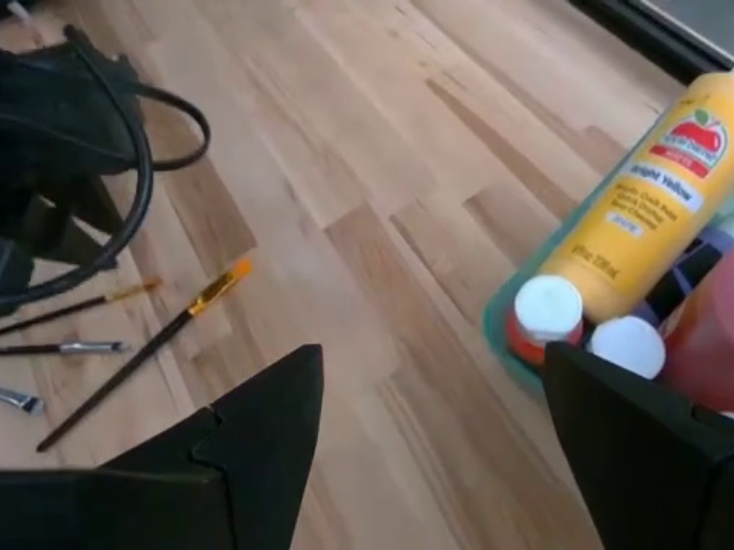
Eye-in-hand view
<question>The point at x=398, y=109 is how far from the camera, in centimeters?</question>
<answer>About 39.1 cm from the camera.</answer>
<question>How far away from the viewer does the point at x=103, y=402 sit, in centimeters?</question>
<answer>Around 34.1 cm.</answer>
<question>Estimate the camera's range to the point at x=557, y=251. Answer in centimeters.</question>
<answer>About 23.9 cm.</answer>
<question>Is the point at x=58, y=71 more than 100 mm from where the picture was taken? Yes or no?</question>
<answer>Yes</answer>
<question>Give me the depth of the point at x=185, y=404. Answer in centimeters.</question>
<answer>About 32.7 cm from the camera.</answer>
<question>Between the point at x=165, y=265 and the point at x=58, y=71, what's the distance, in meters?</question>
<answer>Just about 0.170 m.</answer>
